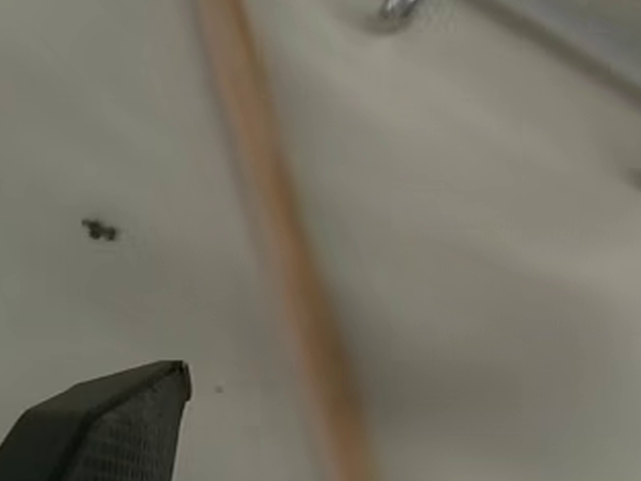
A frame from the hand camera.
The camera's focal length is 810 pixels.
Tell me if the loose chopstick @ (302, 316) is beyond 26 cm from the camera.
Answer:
no
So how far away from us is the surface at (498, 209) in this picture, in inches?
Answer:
5.3 in
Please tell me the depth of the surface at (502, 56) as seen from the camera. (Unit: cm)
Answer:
14.4 cm
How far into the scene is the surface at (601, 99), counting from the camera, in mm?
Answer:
142 mm
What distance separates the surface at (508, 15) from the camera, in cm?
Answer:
14.6 cm
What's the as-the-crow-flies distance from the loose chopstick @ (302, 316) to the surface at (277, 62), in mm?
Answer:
44 mm
